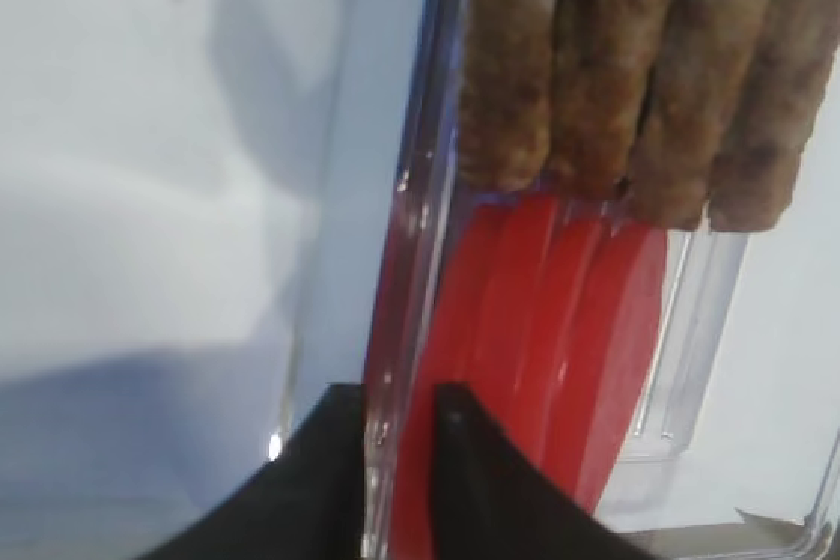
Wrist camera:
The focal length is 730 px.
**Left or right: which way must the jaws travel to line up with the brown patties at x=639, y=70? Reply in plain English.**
For alignment with the brown patties at x=639, y=70, the direction of travel is right.

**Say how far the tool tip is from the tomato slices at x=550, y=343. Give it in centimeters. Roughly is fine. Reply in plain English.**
Straight-line range from the fingertips to the tomato slices at x=550, y=343: 3 centimeters.

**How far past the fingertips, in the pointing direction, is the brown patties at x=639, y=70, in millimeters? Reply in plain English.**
In the gripper's forward direction, the gap from the tips to the brown patties at x=639, y=70 measures 14 millimeters.

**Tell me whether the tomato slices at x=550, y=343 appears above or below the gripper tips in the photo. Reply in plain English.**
In the photo, the tomato slices at x=550, y=343 is above the gripper tips.

